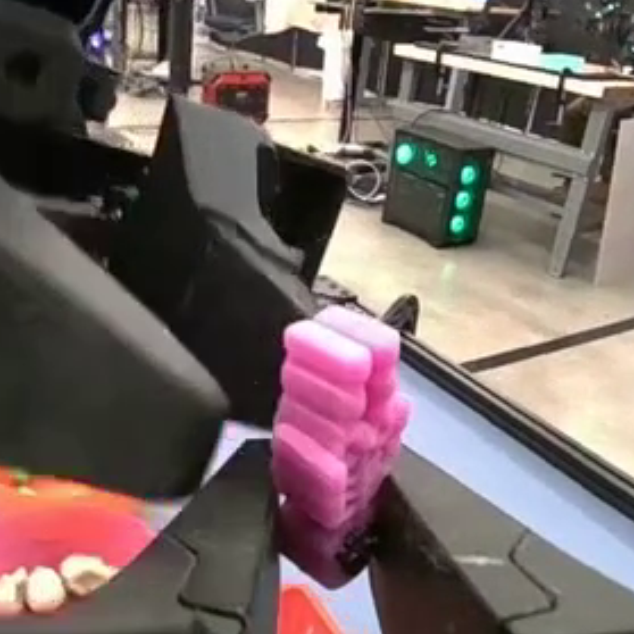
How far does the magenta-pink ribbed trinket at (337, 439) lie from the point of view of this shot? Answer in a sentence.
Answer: The magenta-pink ribbed trinket at (337, 439) is at a depth of 87 mm.
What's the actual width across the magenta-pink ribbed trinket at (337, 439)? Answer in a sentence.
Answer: The magenta-pink ribbed trinket at (337, 439) has a width of 16 mm.
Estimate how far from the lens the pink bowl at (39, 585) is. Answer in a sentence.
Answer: In camera coordinates, the pink bowl at (39, 585) has a depth of 398 mm.
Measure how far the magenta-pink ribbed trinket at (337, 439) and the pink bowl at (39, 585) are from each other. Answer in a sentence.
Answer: The distance separating the magenta-pink ribbed trinket at (337, 439) and the pink bowl at (39, 585) is roughly 355 mm.
